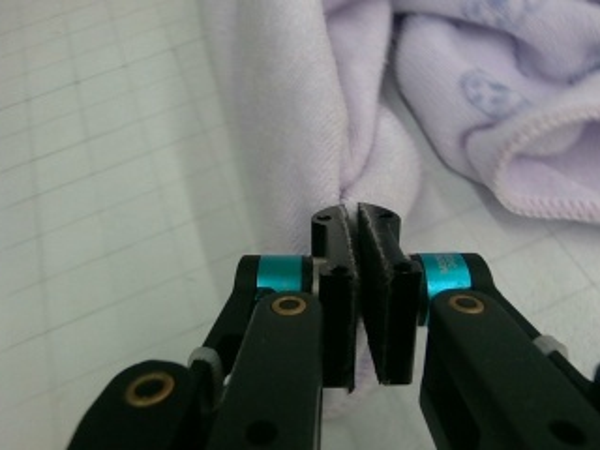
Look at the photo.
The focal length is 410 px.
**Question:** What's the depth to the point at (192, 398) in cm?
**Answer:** 5.4 centimetres.

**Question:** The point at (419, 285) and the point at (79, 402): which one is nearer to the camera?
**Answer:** The point at (419, 285).

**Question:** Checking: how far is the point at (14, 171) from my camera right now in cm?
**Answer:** 17.1 centimetres.

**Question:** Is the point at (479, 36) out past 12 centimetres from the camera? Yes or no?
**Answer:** Yes.

